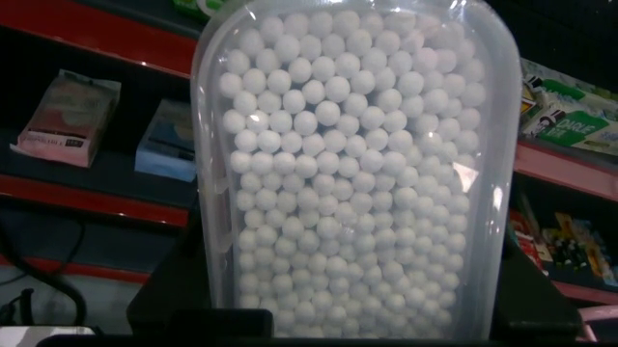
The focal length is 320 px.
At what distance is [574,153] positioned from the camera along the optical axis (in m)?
0.427

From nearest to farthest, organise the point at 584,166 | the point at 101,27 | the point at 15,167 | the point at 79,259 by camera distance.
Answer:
the point at 101,27 → the point at 584,166 → the point at 15,167 → the point at 79,259

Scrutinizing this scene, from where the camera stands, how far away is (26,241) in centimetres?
84.1

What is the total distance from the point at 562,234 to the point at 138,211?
1.139 m

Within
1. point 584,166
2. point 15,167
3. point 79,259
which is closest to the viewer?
point 584,166

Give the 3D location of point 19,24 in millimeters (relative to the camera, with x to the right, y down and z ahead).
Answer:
(-264, -138, 294)

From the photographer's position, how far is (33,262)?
0.832 metres

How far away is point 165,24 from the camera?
305mm

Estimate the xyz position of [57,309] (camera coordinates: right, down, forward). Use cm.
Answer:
(-68.6, 37.9, 87.6)

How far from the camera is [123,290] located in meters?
0.933

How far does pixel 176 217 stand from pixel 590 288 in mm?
1088

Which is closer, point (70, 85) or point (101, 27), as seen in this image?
point (101, 27)

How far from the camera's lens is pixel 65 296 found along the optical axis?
2.917 feet

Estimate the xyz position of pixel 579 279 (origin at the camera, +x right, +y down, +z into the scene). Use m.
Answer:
(0.754, 0.292, 0.865)

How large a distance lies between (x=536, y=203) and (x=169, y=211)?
103.6cm

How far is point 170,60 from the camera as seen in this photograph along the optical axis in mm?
317

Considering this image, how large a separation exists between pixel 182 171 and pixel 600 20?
84.5cm

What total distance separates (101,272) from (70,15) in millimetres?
804

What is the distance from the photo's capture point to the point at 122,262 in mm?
894

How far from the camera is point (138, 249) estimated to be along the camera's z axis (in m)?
0.922

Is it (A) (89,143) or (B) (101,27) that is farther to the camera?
(A) (89,143)

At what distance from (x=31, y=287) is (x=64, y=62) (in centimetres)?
62.9

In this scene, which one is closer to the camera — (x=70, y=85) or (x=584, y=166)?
(x=584, y=166)
